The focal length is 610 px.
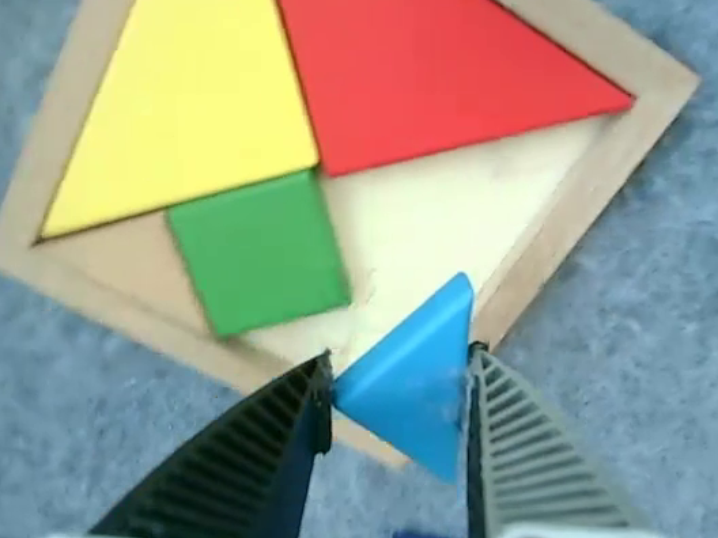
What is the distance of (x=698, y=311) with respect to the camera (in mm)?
157

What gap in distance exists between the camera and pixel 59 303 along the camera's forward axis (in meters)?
0.160

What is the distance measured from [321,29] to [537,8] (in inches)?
1.70

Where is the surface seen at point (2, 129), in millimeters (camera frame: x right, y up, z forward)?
(-82, 32, 143)

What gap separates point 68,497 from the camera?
0.189 m

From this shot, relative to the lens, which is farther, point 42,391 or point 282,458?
point 42,391

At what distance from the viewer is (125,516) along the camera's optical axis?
0.082 metres

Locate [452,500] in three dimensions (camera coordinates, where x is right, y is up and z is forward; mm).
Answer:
(28, -70, 187)

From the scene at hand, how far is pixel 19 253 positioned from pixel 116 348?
1.37 inches

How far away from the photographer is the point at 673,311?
15.8cm

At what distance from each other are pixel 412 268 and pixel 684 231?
0.066 m

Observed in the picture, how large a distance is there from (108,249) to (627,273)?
0.127 meters

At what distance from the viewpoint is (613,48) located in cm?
12.4

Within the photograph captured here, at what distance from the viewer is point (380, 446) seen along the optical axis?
0.167 m

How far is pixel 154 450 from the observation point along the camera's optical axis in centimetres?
18.1

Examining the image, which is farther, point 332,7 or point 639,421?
point 639,421

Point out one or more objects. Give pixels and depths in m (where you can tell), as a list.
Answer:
- yellow triangle (195, 93): 0.129 m
- red triangle (424, 52): 0.125 m
- square wooden tray (458, 220): 0.146 m
- small light blue triangle (404, 391)
- green square (263, 252): 0.143 m

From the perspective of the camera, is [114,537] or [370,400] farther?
[370,400]
